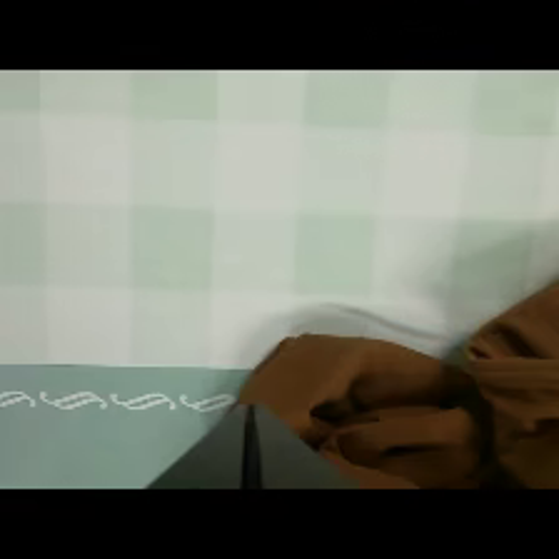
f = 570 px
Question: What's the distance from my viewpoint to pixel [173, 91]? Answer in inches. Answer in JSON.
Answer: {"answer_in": 10.8}

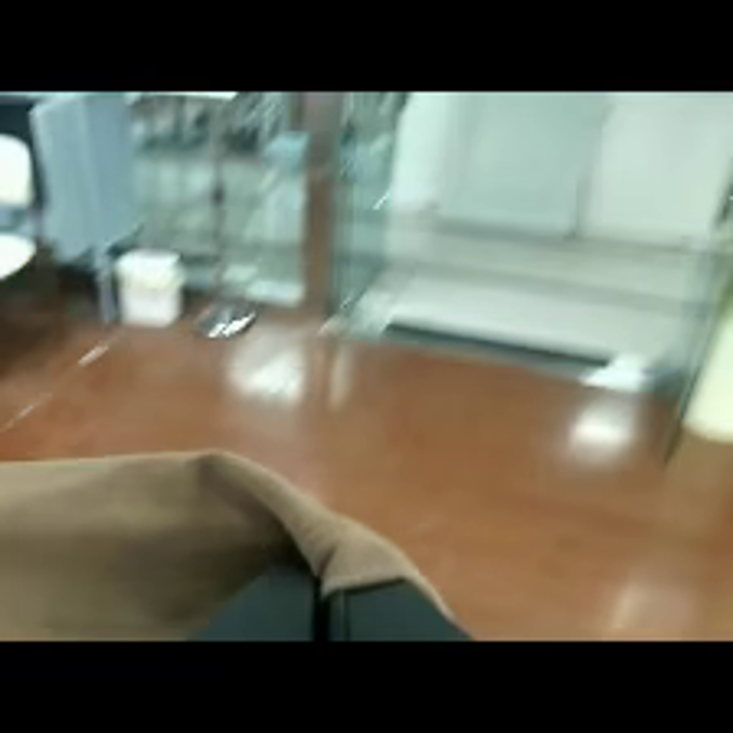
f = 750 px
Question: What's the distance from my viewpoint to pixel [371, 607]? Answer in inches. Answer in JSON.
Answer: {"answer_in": 5.8}

